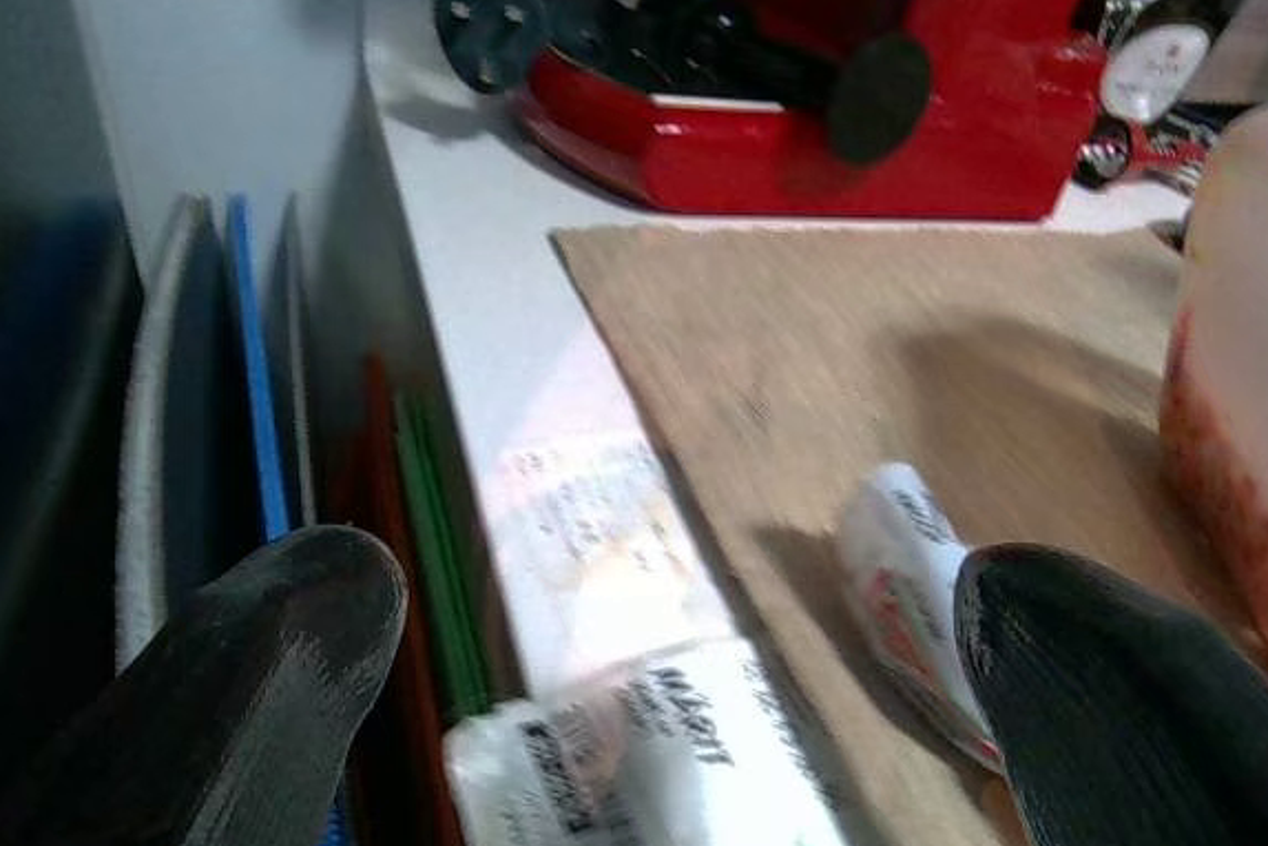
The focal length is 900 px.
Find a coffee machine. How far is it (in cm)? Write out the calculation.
Position in the image: (704, 85)
Opposite edges: (474, 88), (1096, 88)
Apparent span = 1096 − 474 = 622 px
True span ≈ 28.1 cm
Distance from the camera = focal length × true span ÷ apparent span = 900 × 28.1 ÷ 622 = 40.7 cm
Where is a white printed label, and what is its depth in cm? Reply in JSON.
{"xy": [1156, 63], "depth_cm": 51.3}
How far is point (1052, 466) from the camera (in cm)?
26.9
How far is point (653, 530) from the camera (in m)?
0.228
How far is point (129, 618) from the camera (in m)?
0.286
